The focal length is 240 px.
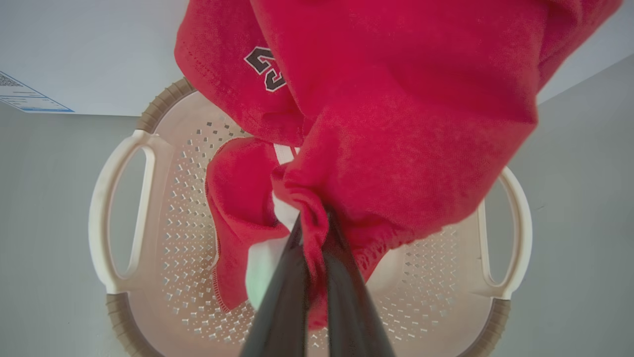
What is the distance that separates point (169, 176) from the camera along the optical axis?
202mm

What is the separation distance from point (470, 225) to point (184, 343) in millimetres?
234

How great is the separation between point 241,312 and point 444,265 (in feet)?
0.600

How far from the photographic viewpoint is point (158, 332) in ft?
0.522

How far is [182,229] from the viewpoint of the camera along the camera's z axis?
21.4 cm

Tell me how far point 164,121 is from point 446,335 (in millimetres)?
272

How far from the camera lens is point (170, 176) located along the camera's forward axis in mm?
203

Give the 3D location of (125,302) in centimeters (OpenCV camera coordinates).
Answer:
(-13.1, 7.7, 15.9)

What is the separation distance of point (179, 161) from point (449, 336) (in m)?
0.260

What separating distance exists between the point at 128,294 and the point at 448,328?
9.32 inches

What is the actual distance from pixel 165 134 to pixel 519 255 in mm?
277

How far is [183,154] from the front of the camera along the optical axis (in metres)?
0.205

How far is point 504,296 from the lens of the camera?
0.163m

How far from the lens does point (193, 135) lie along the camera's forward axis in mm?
205

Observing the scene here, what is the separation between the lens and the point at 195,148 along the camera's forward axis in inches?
8.24

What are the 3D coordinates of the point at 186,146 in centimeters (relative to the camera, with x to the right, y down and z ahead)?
(-11.2, -3.7, 20.5)

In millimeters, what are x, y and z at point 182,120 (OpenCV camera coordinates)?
(-109, -56, 193)

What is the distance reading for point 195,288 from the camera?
0.702 ft
